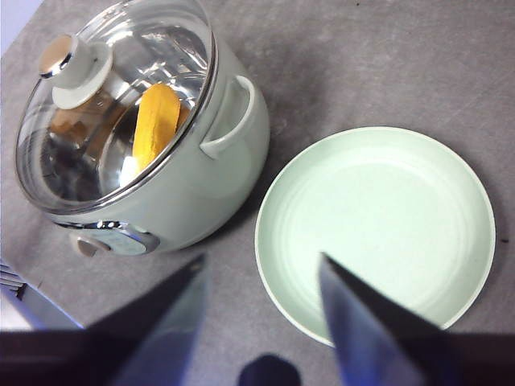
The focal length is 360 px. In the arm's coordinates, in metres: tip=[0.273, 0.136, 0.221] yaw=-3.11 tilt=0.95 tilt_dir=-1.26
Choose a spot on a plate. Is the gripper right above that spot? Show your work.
Plate: pixel (383, 199)
Where the gripper would land: (350, 343)
Gap right in the image ≈ 0.047 m
Gap up in the image ≈ 0.121 m
Image right, in the arm's axes = (cos(yaw), sin(yaw)) = (cos(-3.11), sin(-3.11)) = (-1.000, -0.032)
Image up, in the arm's axes = (-sin(yaw), cos(yaw)) = (0.032, -1.000)
Move = gap right × image right + gap up × image up = 0.047 × (-1.000, -0.032) + 0.121 × (0.032, -1.000) = (-0.043, -0.123) m
New position = tip + move = (0.273, 0.136) + (-0.043, -0.123) = (0.230, 0.013) m
Length of the move = √((-0.043)² + (-0.123)²) = 0.130 m
Lined up (within 0.02 m)? 0.130 ≥ 0.02, so no
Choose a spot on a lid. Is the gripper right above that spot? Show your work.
Lid: pixel (83, 154)
Where the gripper would land: (350, 343)
Gap right in the image ≈ -0.283 m
Gap up in the image ≈ 0.212 m
Image right, in the arm's axes = (cos(yaw), sin(yaw)) = (cos(-3.11), sin(-3.11)) = (-1.000, -0.032)
Image up, in the arm's axes = (-sin(yaw), cos(yaw)) = (0.032, -1.000)
Move = gap right × image right + gap up × image up = -0.283 × (-1.000, -0.032) + 0.212 × (0.032, -1.000) = (0.290, -0.203) m
New position = tip + move = (0.273, 0.136) + (0.290, -0.203) = (0.563, -0.067) m
Length of the move = √(0.290² + (-0.203)²) = 0.354 m
Lined up (within 0.02 m)? 0.354 ≥ 0.02, so no
